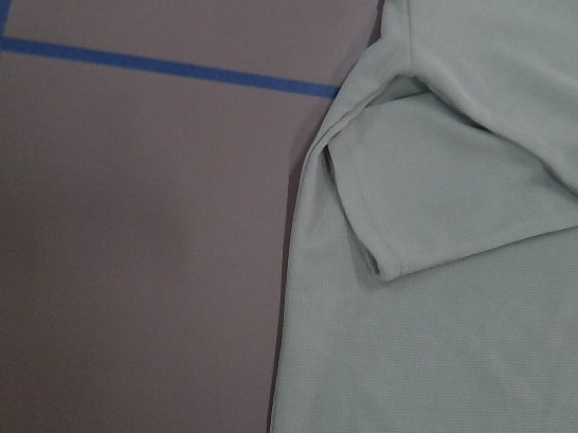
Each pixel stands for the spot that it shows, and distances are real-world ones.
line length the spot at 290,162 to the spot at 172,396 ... 6.8 inches
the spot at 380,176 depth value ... 13.7 inches
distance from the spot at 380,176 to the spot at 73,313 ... 8.7 inches
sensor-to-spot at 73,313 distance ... 12.1 inches
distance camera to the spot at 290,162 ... 13.8 inches
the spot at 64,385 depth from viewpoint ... 11.8 inches
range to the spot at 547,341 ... 14.0 inches
